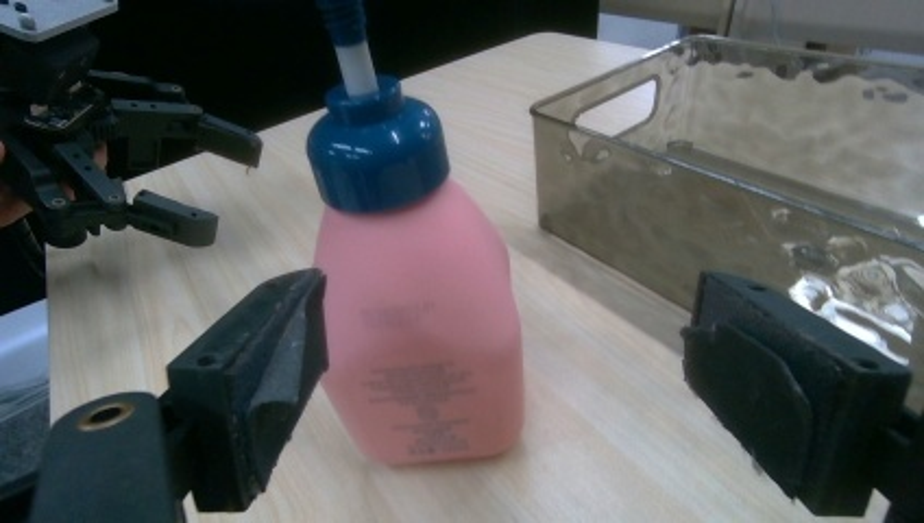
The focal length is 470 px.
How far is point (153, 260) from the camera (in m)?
0.327
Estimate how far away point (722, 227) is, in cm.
18.8
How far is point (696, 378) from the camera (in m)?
0.095
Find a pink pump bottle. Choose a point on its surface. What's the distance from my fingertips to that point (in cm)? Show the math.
Where the fingertips would meet: pixel (498, 297), depth ~ 11.2 cm
Pink pump bottle: pixel (421, 384), depth ~ 15.0 cm
Forward = object depth - fingertip depth = 15.0 - 11.2 = 3.8 cm
Right of the fingertips ~ -2.1 cm
Down from the fingertips ~ 3.0 cm
Total distance = sqrt(forward**2 + right**2 + down**2) = sqrt(3.8**2 + (-2.1)**2 + 3.0**2) = 5.3 cm
